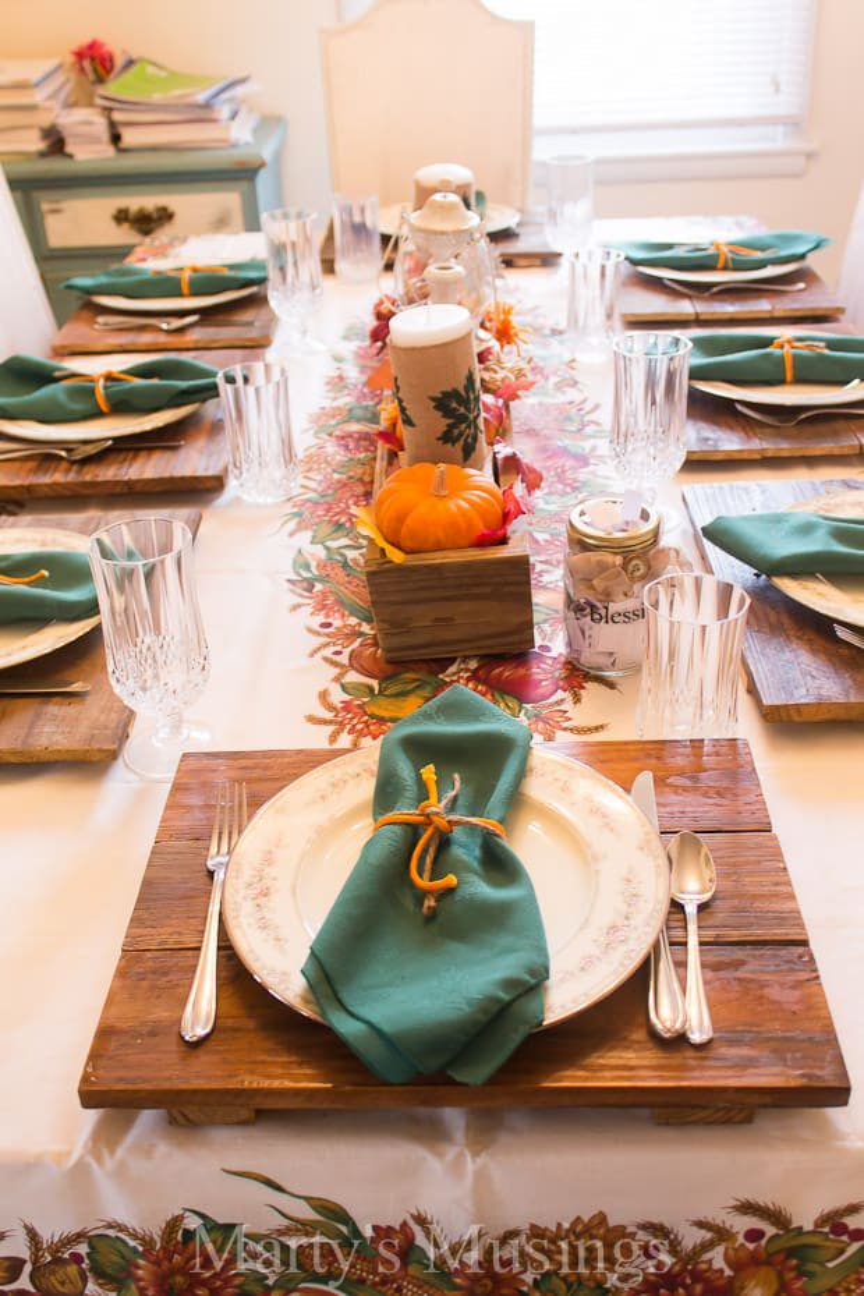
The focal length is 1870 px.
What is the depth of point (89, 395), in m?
1.940
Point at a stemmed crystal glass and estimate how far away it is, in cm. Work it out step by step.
Position in the image: (151, 634)
Edge pixels: (140, 520), (167, 776)
Size in the image = √((167 − 140)² + (776 − 520)²) = 257 px
Physical size ≈ 18.8 cm
Depth = focal length × physical size ÷ size in the image = 1870 × 18.8 ÷ 257 = 136.8 cm
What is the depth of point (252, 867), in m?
1.176
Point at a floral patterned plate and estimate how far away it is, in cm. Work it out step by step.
Position in the image: (545, 832)
Edge pixels: (227, 874), (666, 878)
Size in the image = √((666 − 227)² + (878 − 874)²) = 439 px
Physical size ≈ 27.5 cm
Depth = focal length × physical size ÷ size in the image = 1870 × 27.5 ÷ 439 = 117.1 cm
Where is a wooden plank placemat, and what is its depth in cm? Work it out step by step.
Position in the image: (553, 1058)
Edge pixels: (108, 997), (815, 969)
Size in the image = √((815 − 108)² + (997 − 969)²) = 708 px
Physical size ≈ 41.2 cm
Depth = focal length × physical size ÷ size in the image = 1870 × 41.2 ÷ 708 = 108.8 cm
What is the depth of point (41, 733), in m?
1.381
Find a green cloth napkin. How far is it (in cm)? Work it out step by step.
Position in the image: (470, 930)
Edge pixels: (420, 1072), (461, 687)
Size in the image = √((461 − 420)² + (1072 − 687)²) = 387 px
Physical size ≈ 22.7 cm
Depth = focal length × physical size ÷ size in the image = 1870 × 22.7 ÷ 387 = 109.7 cm
